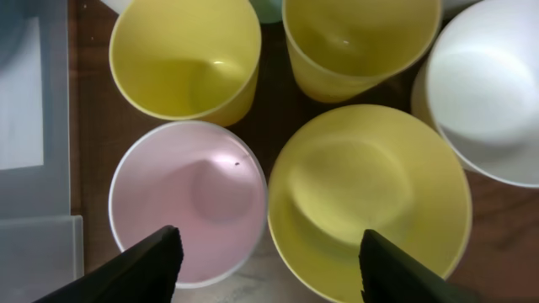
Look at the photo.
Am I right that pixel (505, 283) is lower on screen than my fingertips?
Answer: Yes.
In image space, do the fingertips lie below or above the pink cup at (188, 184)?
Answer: Below.
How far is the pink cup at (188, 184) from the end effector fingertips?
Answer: Approximately 124 mm.
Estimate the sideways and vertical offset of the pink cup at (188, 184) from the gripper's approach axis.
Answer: Left by 59 mm / down by 37 mm.
